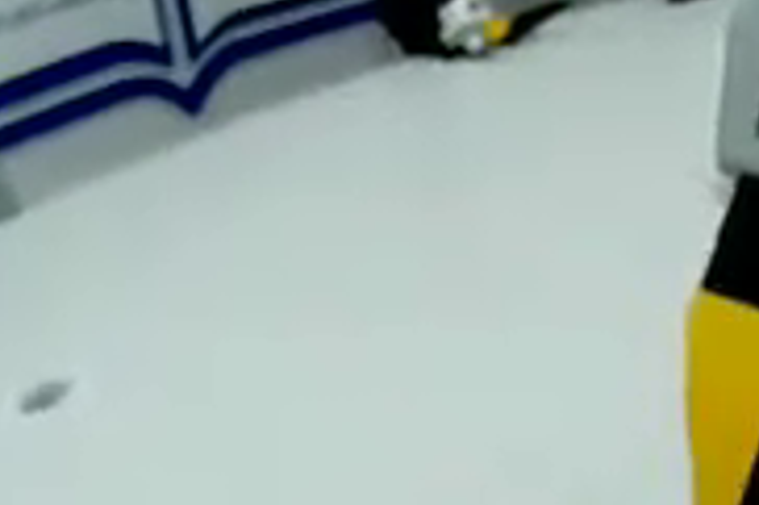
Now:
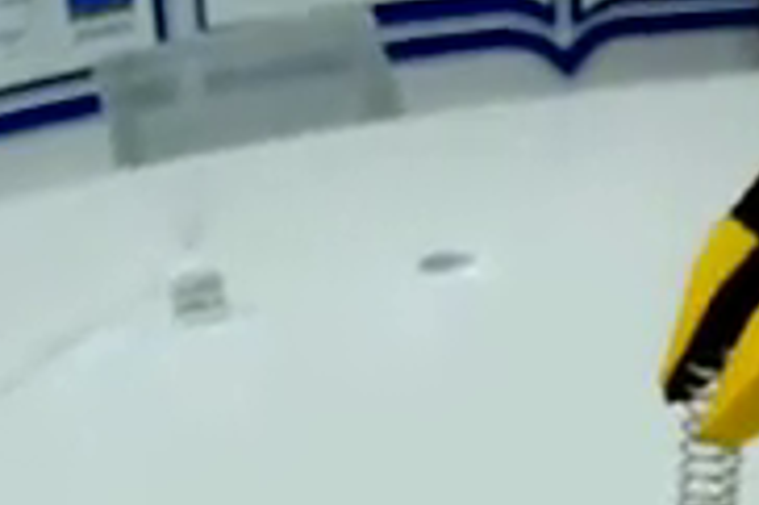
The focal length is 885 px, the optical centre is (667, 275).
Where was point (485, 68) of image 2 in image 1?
[112, 128]
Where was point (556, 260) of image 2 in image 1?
[152, 365]
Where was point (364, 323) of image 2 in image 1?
out of view
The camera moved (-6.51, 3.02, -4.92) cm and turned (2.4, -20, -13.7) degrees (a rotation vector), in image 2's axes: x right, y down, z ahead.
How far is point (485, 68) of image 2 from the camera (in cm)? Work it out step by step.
In image 1: (112, 128)
Lens distortion: too large to triangulate
Depth by eye ≈ 231.4 cm
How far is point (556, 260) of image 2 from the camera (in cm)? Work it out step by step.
In image 1: (152, 365)
Lens distortion: too large to triangulate
Depth by eye ≈ 59.1 cm
